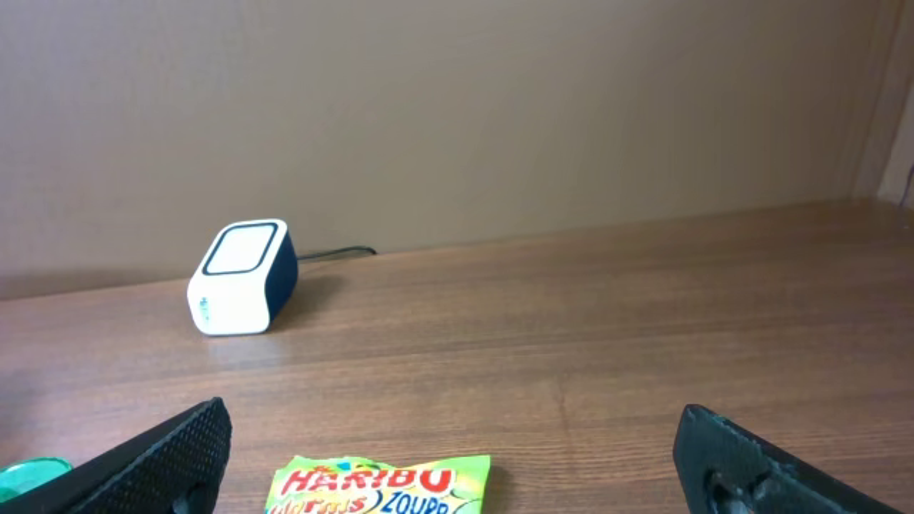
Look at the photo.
What lateral offset separates the white barcode scanner located at column 246, row 277 from the gripper's fingertips?
Compared with the fingertips, the white barcode scanner located at column 246, row 277 sits off to the side by 218 millimeters to the left.

What is the projected distance from the fingertips to the white barcode scanner located at column 246, row 277 along the approach direction?
Ignoring sideways offset, the white barcode scanner located at column 246, row 277 is ahead of the fingertips along the tool axis by 355 millimeters.

